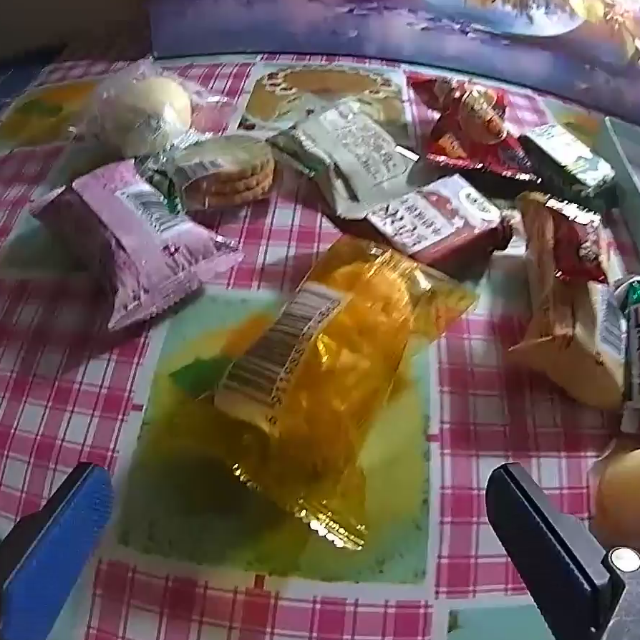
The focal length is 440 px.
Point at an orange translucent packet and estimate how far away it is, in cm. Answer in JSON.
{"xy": [289, 415], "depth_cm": 12.7}
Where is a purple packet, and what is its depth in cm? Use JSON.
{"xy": [149, 253], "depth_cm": 17.3}
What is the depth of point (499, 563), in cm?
13.4
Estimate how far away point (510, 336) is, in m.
0.183
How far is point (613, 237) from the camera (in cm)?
21.9
